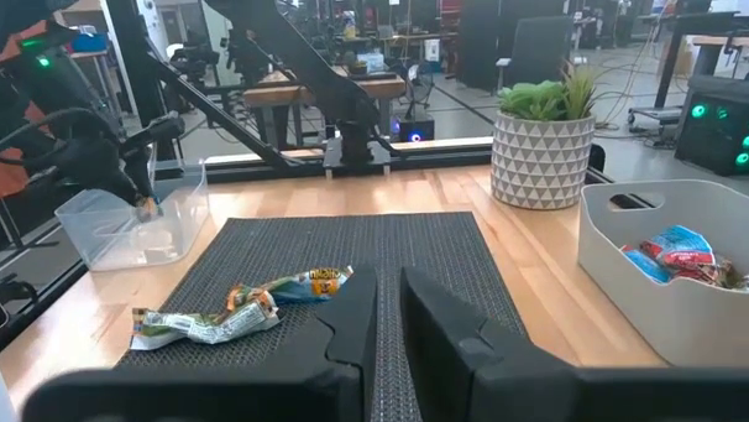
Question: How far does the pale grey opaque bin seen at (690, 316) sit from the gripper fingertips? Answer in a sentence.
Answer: I estimate 290 millimetres.

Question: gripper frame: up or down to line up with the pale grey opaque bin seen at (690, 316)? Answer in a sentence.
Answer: Go down.

